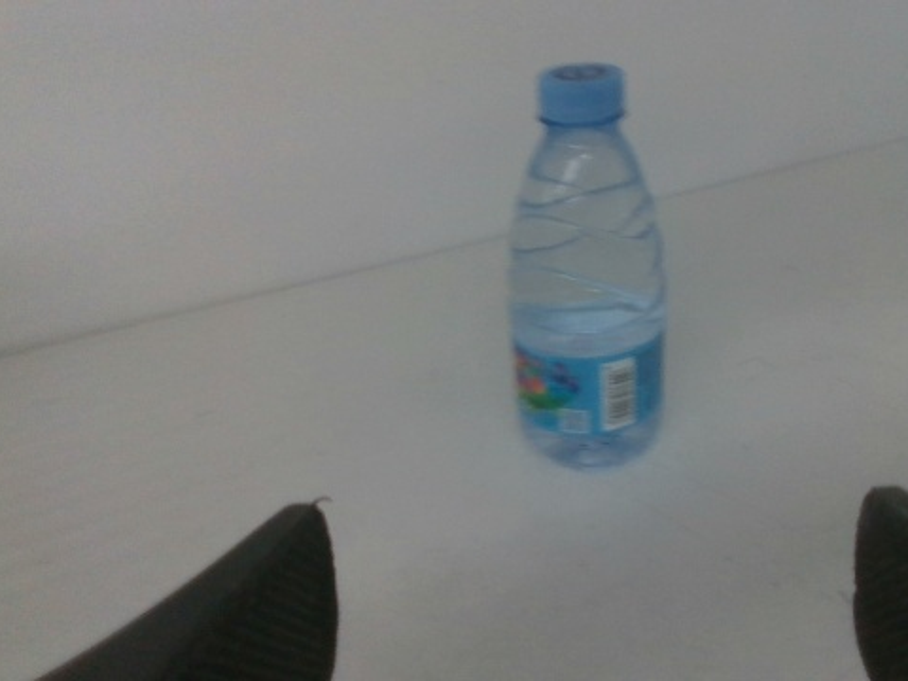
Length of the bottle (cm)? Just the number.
16.2
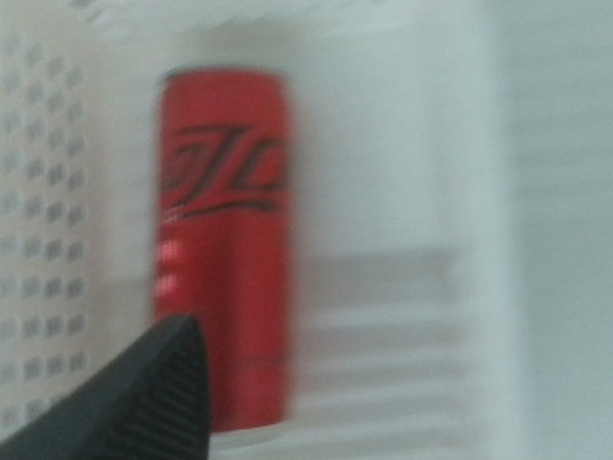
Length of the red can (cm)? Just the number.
12.8
